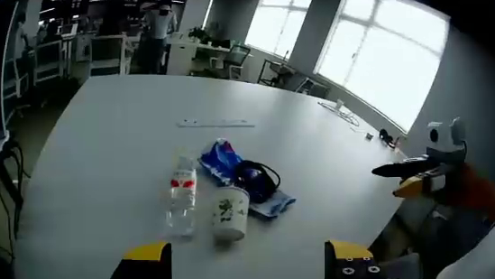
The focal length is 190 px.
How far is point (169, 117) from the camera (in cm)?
58.6
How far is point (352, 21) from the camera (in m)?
1.96
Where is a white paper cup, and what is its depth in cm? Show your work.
Position in the image: (232, 199)
Edge pixels: (230, 186), (230, 241)
Apparent size = 241 − 186 = 55 px
True size ≈ 9.6 cm
Distance = focal length × true size ÷ apparent size = 190 × 9.6 ÷ 55 = 33.2 cm
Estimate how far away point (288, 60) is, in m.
3.06
